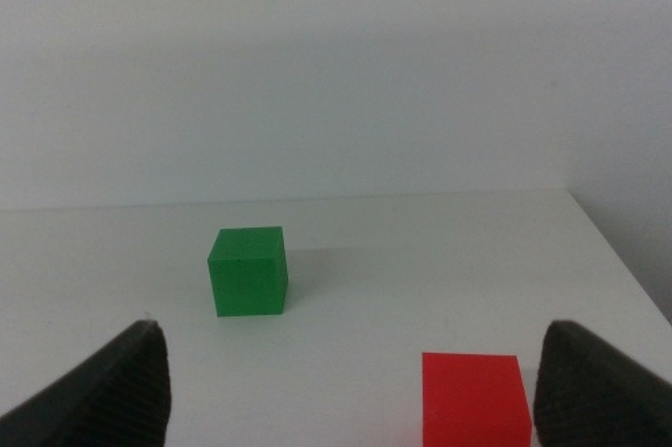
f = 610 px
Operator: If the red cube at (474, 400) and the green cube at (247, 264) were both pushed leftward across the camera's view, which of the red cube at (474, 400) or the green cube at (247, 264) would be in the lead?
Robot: The green cube.
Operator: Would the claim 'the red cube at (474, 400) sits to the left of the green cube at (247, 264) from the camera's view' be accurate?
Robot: No.
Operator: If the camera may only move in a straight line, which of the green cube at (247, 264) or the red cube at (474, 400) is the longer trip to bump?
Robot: The green cube.
